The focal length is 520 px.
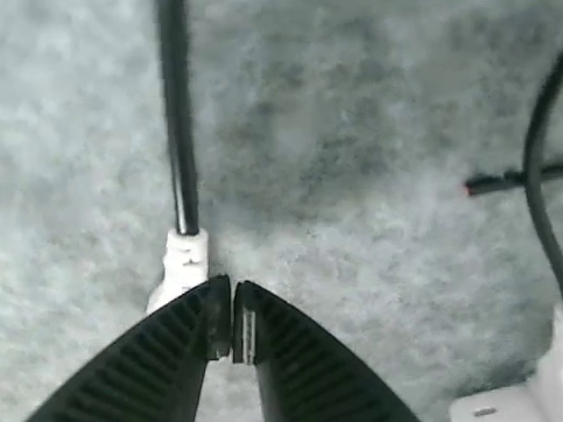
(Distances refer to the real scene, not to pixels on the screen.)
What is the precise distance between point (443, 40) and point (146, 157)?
0.227 feet

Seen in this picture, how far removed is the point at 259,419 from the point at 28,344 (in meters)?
0.077

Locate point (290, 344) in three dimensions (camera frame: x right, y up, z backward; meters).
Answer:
(0.002, -0.027, -0.105)

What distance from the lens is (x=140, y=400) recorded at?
0.089 m

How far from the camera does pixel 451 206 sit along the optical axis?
13.1 centimetres

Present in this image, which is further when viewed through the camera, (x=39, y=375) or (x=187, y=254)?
(x=39, y=375)

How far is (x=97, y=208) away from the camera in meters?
0.128

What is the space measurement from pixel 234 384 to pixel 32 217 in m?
0.080

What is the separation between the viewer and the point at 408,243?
137 mm

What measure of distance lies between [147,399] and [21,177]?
65 millimetres

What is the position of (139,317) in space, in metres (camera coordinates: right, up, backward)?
(-0.041, -0.030, -0.149)

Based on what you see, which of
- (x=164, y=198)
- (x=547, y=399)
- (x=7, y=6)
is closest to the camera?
(x=7, y=6)

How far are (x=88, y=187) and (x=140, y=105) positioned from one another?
0.026 m

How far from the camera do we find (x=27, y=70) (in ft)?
0.357

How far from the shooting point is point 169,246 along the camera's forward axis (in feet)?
0.426

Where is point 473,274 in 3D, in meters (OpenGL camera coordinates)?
(0.052, -0.017, -0.143)

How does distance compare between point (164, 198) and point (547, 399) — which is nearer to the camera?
point (164, 198)

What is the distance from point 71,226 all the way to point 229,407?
82 millimetres

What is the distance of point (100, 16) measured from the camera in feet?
0.339

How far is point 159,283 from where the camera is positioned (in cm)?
14.2

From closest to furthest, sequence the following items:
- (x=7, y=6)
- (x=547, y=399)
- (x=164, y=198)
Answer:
(x=7, y=6) < (x=164, y=198) < (x=547, y=399)

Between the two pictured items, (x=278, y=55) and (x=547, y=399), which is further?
(x=547, y=399)

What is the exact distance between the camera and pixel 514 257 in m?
0.140
